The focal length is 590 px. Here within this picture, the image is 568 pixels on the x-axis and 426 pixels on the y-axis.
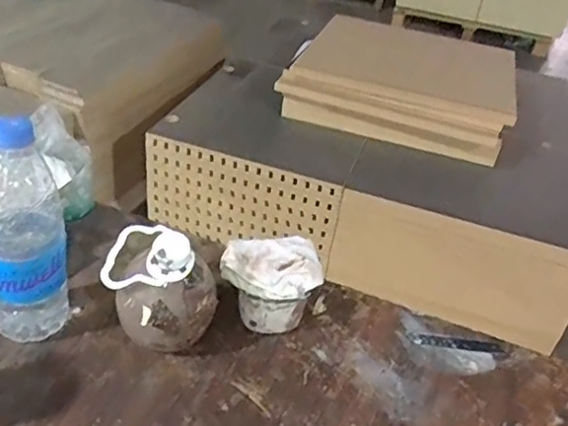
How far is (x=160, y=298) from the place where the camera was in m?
0.50

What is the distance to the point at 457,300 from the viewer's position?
1412 mm

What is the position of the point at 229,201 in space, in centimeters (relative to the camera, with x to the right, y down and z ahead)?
(-13.5, -2.8, 144.5)

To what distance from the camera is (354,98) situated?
4.759 ft

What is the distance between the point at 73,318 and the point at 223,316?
0.473 ft

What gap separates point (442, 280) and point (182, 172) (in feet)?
2.21

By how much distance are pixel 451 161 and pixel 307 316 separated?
0.97m

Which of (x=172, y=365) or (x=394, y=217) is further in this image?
(x=394, y=217)

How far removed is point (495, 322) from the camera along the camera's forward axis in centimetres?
141.7

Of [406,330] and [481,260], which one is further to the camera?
[481,260]

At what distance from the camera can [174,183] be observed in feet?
4.79

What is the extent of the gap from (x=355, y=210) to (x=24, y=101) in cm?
87.1

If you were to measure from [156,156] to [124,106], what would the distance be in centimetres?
65.0

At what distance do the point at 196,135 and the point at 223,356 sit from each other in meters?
1.23

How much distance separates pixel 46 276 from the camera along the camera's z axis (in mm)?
508

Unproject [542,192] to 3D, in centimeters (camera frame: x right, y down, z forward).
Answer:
(66.6, -5.2, 150.6)

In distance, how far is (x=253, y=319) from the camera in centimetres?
57.5

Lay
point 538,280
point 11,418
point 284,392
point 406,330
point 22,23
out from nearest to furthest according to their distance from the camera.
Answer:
point 11,418 → point 284,392 → point 406,330 → point 538,280 → point 22,23

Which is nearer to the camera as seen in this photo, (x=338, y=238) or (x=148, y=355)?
(x=148, y=355)

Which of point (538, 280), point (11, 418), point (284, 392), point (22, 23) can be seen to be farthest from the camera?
point (22, 23)

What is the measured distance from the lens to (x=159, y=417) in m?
0.49

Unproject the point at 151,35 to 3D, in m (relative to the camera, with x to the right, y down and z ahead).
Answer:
(-0.436, -0.582, 1.922)

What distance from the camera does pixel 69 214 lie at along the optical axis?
0.65m
